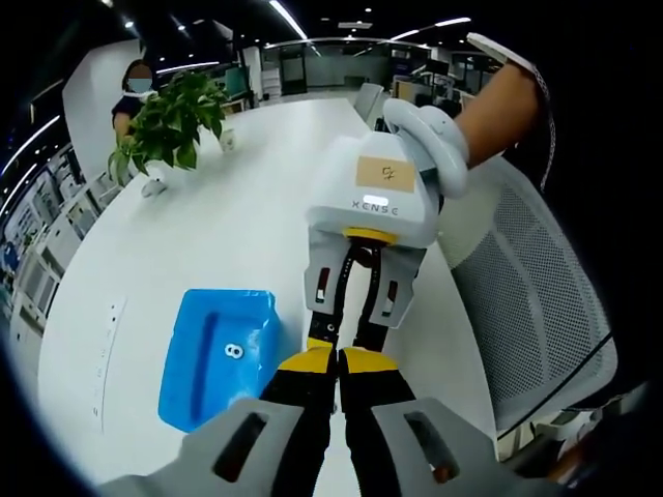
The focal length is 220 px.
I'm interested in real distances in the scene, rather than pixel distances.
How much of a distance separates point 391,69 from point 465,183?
649.9 centimetres

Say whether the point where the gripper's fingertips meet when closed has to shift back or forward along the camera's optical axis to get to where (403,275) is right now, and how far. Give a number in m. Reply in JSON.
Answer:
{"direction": "forward", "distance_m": 0.035}

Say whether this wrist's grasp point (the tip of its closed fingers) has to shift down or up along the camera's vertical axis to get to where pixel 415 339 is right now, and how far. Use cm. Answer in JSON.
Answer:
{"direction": "down", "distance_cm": 4.6}

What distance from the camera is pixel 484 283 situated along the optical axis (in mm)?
284

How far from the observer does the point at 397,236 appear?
0.098 m

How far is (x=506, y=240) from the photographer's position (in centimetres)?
25.0

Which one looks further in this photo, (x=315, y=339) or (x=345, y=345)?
(x=345, y=345)

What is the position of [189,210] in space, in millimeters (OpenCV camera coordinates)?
(-351, -93, 430)

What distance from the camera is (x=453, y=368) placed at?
0.198 meters

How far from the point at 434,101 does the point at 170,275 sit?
5458 millimetres

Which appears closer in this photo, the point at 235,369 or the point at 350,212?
the point at 350,212

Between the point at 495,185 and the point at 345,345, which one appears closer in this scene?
the point at 345,345

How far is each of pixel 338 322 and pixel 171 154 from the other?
0.551 meters

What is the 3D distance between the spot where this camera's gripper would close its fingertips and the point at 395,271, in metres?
0.068

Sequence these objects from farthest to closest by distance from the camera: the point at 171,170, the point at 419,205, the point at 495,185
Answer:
the point at 171,170 → the point at 495,185 → the point at 419,205

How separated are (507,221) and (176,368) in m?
0.468

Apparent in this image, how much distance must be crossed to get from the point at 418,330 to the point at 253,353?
19.6 centimetres

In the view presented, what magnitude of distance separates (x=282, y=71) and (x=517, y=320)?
687.5cm

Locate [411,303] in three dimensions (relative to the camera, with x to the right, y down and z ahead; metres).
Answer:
(0.096, 0.069, 0.261)

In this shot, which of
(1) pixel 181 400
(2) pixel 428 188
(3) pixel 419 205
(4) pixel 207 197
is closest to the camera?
(3) pixel 419 205

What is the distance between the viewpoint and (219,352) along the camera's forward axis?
0.218 metres

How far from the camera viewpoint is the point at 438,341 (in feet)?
0.735

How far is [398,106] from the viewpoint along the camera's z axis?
0.290 ft

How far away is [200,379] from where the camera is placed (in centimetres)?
19.0

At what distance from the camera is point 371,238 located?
3.98 inches

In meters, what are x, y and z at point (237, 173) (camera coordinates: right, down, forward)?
(-0.272, -0.210, 0.534)

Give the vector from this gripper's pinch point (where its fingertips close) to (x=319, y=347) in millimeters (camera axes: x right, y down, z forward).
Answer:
(-13, -2, 2)
